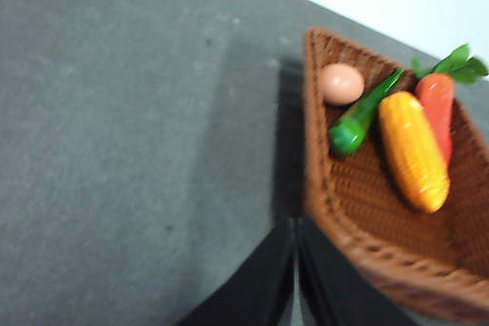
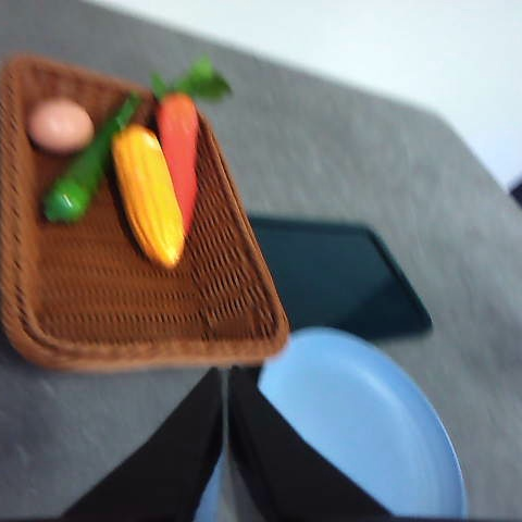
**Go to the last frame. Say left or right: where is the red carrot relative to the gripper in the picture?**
left

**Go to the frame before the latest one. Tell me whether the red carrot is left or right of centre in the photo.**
right

